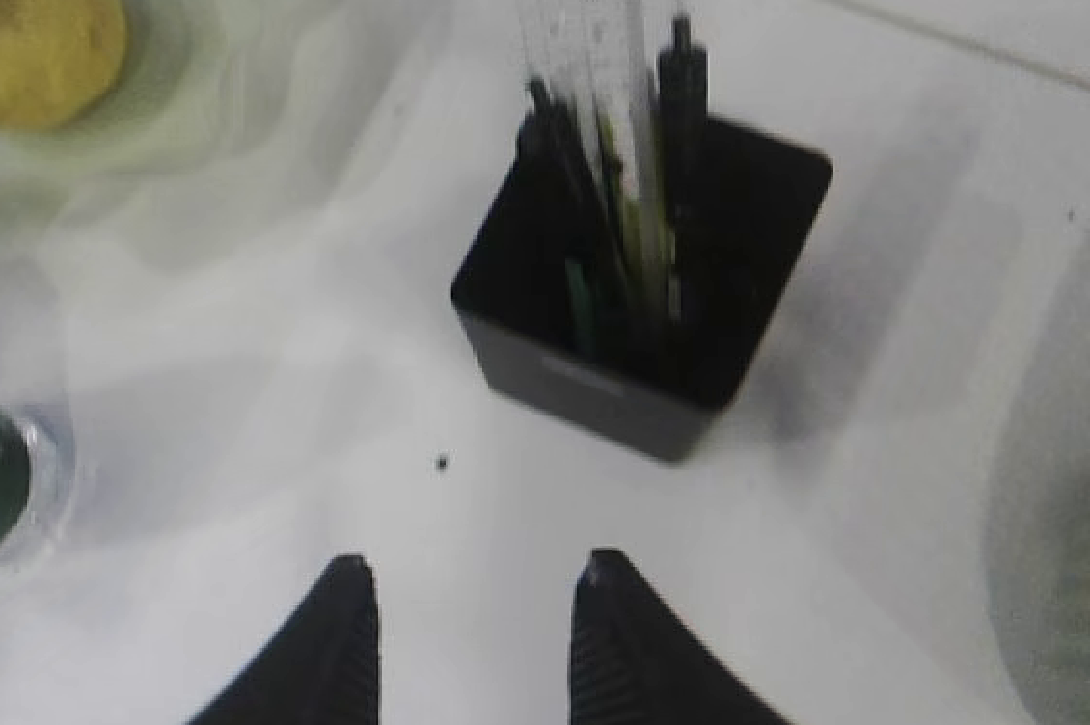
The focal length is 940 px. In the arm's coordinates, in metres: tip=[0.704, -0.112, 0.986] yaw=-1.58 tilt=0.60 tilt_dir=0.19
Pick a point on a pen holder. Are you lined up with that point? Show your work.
Pen holder: at (763, 186)
Where the gripper would land if it went straight down: (536, 551)
Gap right in the image ≈ 0.063 m
Gap up in the image ≈ 0.093 m
Image right, in the arm's axes = (cos(yaw), sin(yaw)) = (cos(-1.58), sin(-1.58)) = (-0.009, -1.000)
Image up, in the arm's axes = (-sin(yaw), cos(yaw)) = (1.000, -0.009)
Move = gap right × image right + gap up × image up = 0.063 × (-0.009, -1.000) + 0.093 × (1.000, -0.009) = (0.092, -0.064) m
Target = tip + move = (0.704, -0.112) + (0.092, -0.064) = (0.796, -0.176) m
Length of the move = √(0.092² + (-0.064)²) = 0.112 m
Lined up (within 0.02 m)? 0.112 ≥ 0.02, so no
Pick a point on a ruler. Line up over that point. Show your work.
Ruler: at (581, 14)
Where the gripper would land if it went straight down: (536, 551)
Gap right in the image ≈ 0.018 m
Gap up in the image ≈ 0.124 m
Image right, in the arm's axes = (cos(yaw), sin(yaw)) = (cos(-1.58), sin(-1.58)) = (-0.009, -1.000)
Image up, in the arm's axes = (-sin(yaw), cos(yaw)) = (1.000, -0.009)
Move = gap right × image right + gap up × image up = 0.018 × (-0.009, -1.000) + 0.124 × (1.000, -0.009) = (0.124, -0.019) m
Target = tip + move = (0.704, -0.112) + (0.124, -0.019) = (0.828, -0.131) m
Length of the move = √(0.124² + (-0.019)²) = 0.125 m
Lined up before moving (within 0.02 m)? 0.125 ≥ 0.02, so no
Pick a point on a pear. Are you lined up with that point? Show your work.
Pear: at (20, 37)
Where the gripper would land if it went straight down: (536, 551)
Gap right in the image ≈ -0.173 m
Gap up in the image ≈ 0.175 m
Image right, in the arm's axes = (cos(yaw), sin(yaw)) = (cos(-1.58), sin(-1.58)) = (-0.009, -1.000)
Image up, in the arm's axes = (-sin(yaw), cos(yaw)) = (1.000, -0.009)
Move = gap right × image right + gap up × image up = -0.173 × (-0.009, -1.000) + 0.175 × (1.000, -0.009) = (0.177, 0.171) m
Target = tip + move = (0.704, -0.112) + (0.177, 0.171) = (0.881, 0.059) m
Length of the move = √(0.177² + 0.171²) = 0.246 m
Lined up (within 0.02 m)? 0.246 ≥ 0.02, so no
